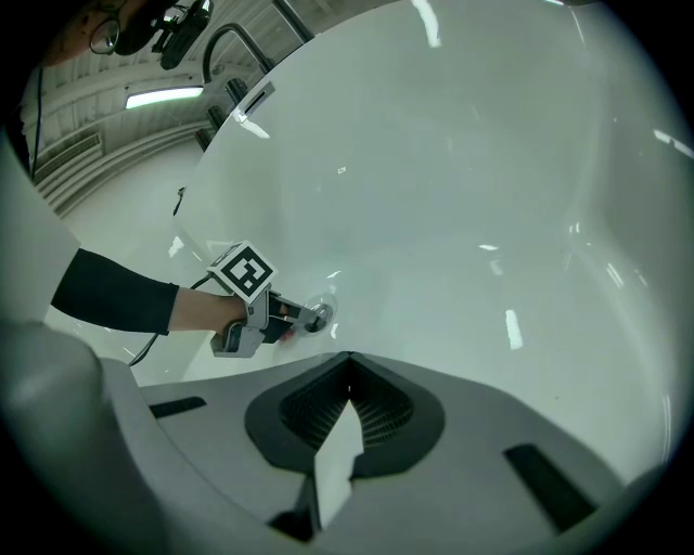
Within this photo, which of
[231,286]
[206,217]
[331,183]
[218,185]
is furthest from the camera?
[206,217]

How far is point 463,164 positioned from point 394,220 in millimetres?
159

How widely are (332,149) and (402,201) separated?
15.8 centimetres

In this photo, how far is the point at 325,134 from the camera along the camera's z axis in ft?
0.775

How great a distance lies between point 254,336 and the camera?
0.688ft

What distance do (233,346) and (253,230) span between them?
1.100 ft

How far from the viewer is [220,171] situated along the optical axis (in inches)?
12.98

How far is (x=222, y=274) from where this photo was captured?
17.3 cm

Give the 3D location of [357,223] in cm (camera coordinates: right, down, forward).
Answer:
(1.9, -10.5, 33.0)

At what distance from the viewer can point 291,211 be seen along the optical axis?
1.154 feet

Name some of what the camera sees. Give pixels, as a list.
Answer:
- stopper (321,315)

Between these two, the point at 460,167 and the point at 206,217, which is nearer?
the point at 460,167

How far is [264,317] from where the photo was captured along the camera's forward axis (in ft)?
0.679

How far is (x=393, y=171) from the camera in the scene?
25.0 centimetres

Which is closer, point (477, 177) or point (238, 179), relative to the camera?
point (477, 177)

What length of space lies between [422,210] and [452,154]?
4.36 inches

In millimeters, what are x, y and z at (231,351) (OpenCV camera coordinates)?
(-160, 107, 185)

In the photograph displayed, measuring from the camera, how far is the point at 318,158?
267 mm
